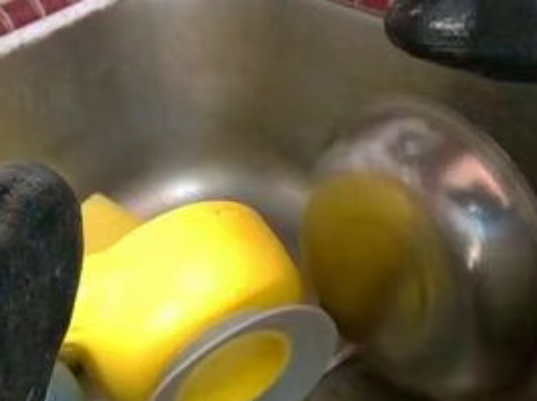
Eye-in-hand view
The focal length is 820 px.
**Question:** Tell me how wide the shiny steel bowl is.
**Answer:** 11.6 cm

